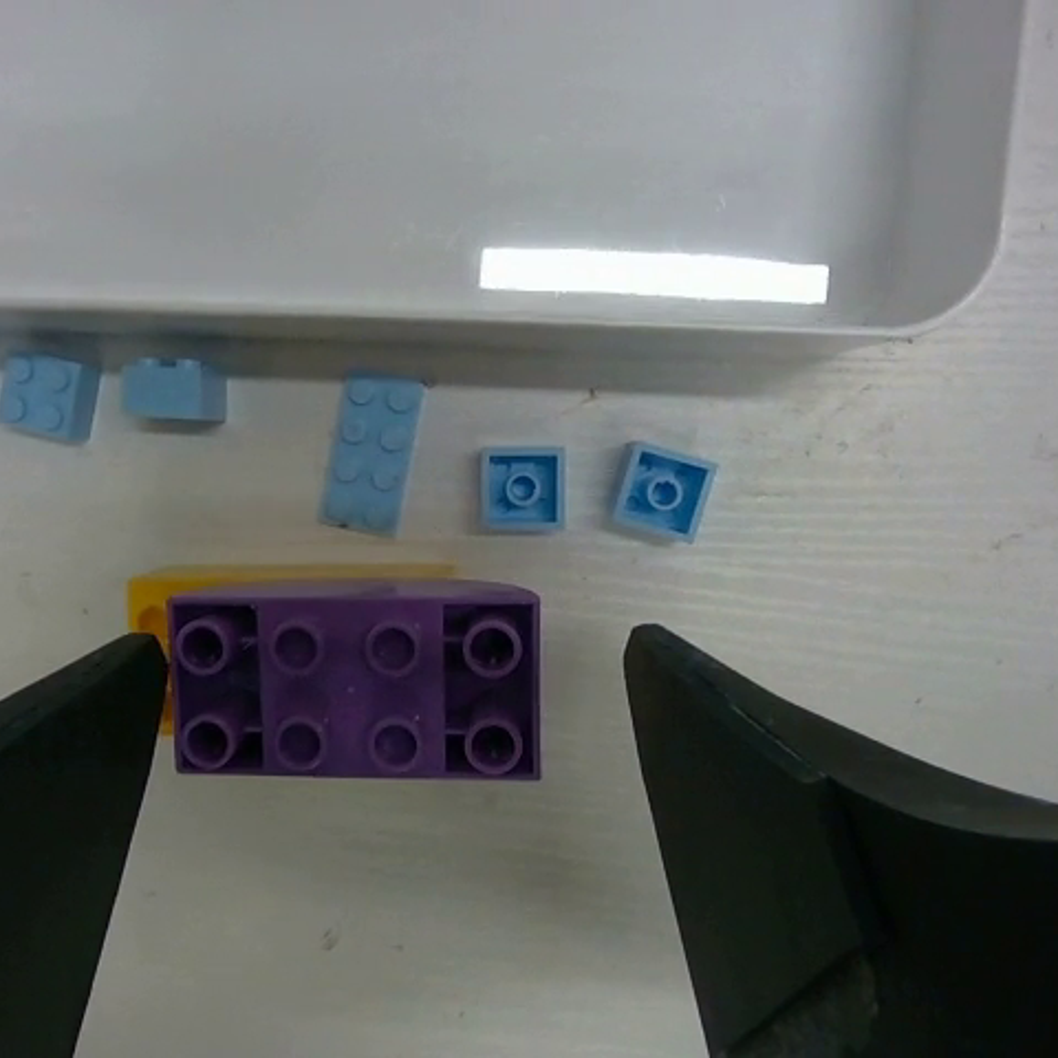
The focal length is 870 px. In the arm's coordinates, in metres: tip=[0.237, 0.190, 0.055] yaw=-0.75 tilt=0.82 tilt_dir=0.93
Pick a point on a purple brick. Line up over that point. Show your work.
Purple brick: pixel (327, 677)
Going straight down, the gripper lands at: (392, 647)
Gap right in the picture ≈ -0.010 m
Gap up in the picture ≈ -0.004 m
Picture right, in the arm's axes = (cos(yaw), sin(yaw)) = (cos(-0.75), sin(-0.75)) = (0.732, -0.682)
Picture up, in the arm's axes = (-sin(yaw), cos(yaw)) = (0.682, 0.732)
Move = gap right × picture right + gap up × picture up = -0.010 × (0.732, -0.682) + (-0.004) × (0.682, 0.732) = (-0.010, 0.004) m
Target = tip + move = (0.237, 0.190) + (-0.010, 0.004) = (0.227, 0.194) m
Distance to move = √((-0.010)² + 0.004²) = 0.011 m
Lined up to begin with (within 0.02 m)? 0.011 < 0.02, so yes
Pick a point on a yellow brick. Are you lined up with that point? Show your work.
Yellow brick: pixel (146, 594)
Going straight down, the gripper lands at: (392, 647)
Gap right in the picture ≈ -0.051 m
Gap up in the picture ≈ 0.007 m
Picture right, in the arm's axes = (cos(yaw), sin(yaw)) = (cos(-0.75), sin(-0.75)) = (0.732, -0.682)
Picture up, in the arm's axes = (-sin(yaw), cos(yaw)) = (0.682, 0.732)
Move = gap right × picture right + gap up × picture up = -0.051 × (0.732, -0.682) + 0.007 × (0.682, 0.732) = (-0.033, 0.040) m
Target = tip + move = (0.237, 0.190) + (-0.033, 0.040) = (0.204, 0.230) m
Distance to move = √((-0.033)² + 0.040²) = 0.052 m
Lined up (within 0.02 m)? 0.052 ≥ 0.02, so no
